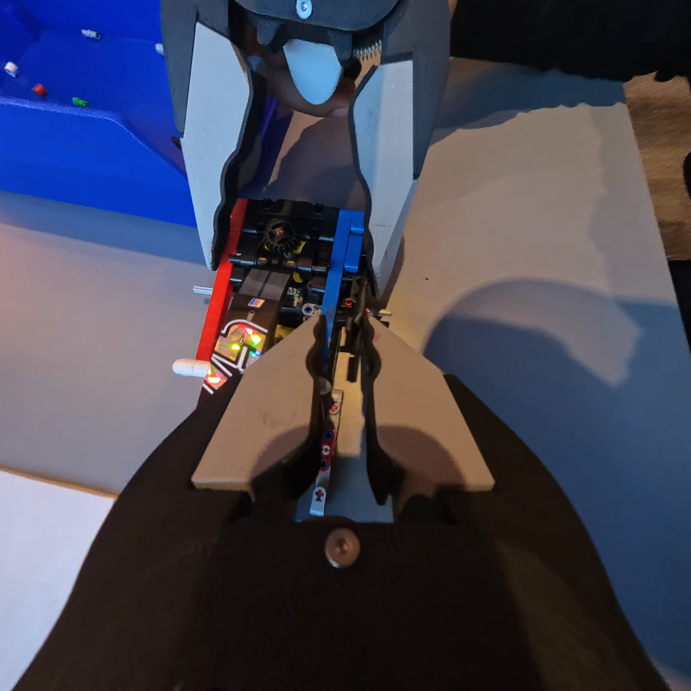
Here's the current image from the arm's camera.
Please estimate how far the lego model located at column 278, row 284 lies from the blue bin located at column 75, row 142.
About 0.129 meters.
Please estimate how far the smooth grey table located at column 523, row 231 lies from the point at column 485, row 32.
About 0.167 meters.
Please estimate how far the point at column 235, row 428 lies from the point at column 548, row 172.
About 0.285 meters.
Please estimate how far the point at column 355, row 481 lies from the point at column 102, row 428.
About 0.173 meters.
